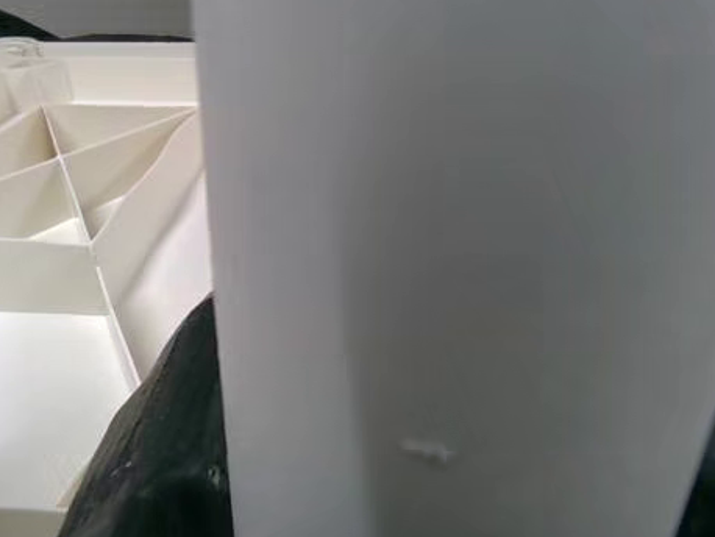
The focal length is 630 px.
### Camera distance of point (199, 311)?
Depth: 74 mm.

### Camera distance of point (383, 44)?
Depth: 44 mm.

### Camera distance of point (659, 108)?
Depth: 46 mm.

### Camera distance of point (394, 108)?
Depth: 46 mm.

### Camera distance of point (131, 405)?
Depth: 68 mm.

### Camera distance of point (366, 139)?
Depth: 47 mm.

